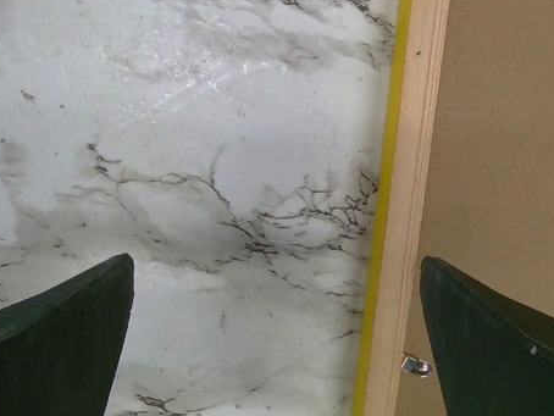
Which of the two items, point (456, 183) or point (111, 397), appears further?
point (111, 397)

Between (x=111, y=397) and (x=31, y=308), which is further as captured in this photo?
(x=111, y=397)

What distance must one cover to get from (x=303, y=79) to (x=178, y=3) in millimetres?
60

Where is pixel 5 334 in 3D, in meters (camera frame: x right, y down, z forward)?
(-0.049, 0.023, 0.087)

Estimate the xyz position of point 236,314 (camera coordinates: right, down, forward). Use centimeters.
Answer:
(-1.9, 4.9, 22.4)

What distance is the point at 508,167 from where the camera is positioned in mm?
203

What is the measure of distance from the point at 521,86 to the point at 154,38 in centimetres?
15.6

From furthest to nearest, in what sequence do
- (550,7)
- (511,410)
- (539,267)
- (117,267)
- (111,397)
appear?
(111,397) > (539,267) > (550,7) > (117,267) > (511,410)

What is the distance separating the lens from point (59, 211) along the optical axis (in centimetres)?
21.5

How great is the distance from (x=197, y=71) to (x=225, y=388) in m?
0.147

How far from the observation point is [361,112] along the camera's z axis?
208mm

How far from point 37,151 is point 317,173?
12.2 centimetres

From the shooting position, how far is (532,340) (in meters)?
0.080

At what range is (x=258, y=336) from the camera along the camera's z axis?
0.742 ft

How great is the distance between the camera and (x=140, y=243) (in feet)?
0.714

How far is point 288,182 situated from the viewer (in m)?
0.213

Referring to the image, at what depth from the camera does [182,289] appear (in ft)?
0.727

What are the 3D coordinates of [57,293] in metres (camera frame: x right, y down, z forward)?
(-0.050, 0.020, 0.112)

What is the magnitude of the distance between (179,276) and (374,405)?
106 millimetres

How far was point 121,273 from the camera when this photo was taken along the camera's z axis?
140 mm

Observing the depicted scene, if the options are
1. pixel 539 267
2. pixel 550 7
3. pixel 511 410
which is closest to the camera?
pixel 511 410

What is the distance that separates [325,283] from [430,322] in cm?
8.7

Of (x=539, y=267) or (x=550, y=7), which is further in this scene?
(x=539, y=267)
